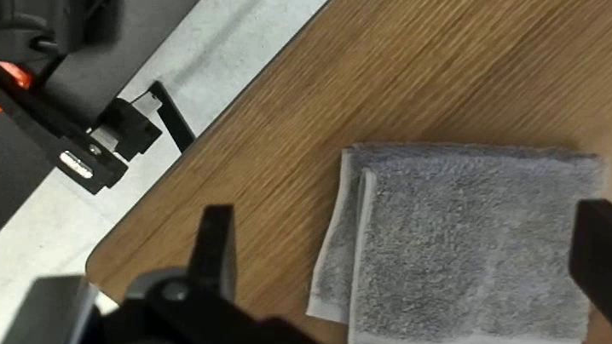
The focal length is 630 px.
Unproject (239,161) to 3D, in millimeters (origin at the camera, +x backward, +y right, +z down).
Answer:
(-419, -44, -7)

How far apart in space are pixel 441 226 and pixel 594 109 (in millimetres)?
129

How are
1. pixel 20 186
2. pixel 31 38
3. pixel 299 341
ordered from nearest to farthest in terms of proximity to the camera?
pixel 299 341, pixel 31 38, pixel 20 186

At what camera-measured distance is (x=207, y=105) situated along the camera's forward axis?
1098mm

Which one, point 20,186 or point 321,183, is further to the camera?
point 321,183

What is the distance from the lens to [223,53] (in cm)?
107.0

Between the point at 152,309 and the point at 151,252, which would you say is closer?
the point at 152,309

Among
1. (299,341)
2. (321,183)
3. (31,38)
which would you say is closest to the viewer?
(299,341)

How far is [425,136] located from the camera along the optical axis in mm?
420

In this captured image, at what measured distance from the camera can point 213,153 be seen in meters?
0.42

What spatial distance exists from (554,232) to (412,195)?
0.10 metres

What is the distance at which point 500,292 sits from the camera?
1.425 ft

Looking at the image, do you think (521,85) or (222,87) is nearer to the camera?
(521,85)

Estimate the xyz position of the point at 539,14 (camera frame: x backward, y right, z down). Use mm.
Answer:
(-393, 148, -99)

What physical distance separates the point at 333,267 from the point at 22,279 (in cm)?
95.9

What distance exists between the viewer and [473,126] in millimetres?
420

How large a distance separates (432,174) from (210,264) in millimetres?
294

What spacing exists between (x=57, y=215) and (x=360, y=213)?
90.5 cm

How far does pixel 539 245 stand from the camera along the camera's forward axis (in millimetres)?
428

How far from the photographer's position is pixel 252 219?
0.43 m

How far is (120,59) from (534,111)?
267mm

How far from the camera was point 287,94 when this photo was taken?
0.41 m

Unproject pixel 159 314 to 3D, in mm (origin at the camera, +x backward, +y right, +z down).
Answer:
(-108, -25, 24)
